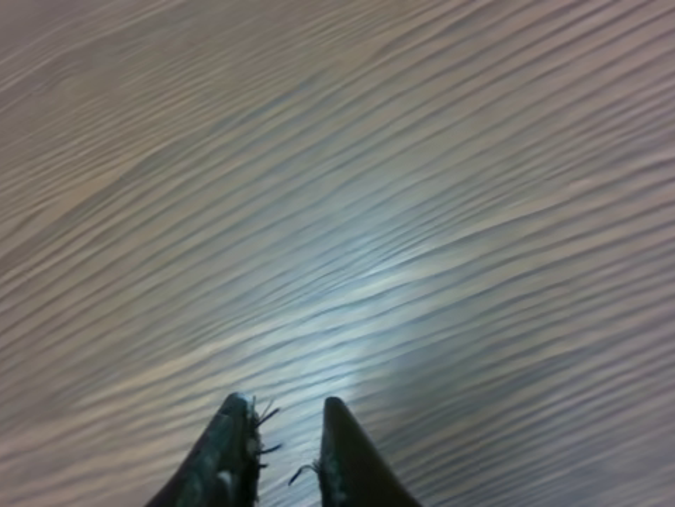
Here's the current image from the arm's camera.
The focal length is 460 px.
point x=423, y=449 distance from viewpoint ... 0.215 meters.
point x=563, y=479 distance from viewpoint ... 0.207 meters.
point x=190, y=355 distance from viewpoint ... 0.236 meters.
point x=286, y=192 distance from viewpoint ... 0.250 meters.
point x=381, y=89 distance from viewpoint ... 0.258 meters.
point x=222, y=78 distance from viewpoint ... 0.271 meters.
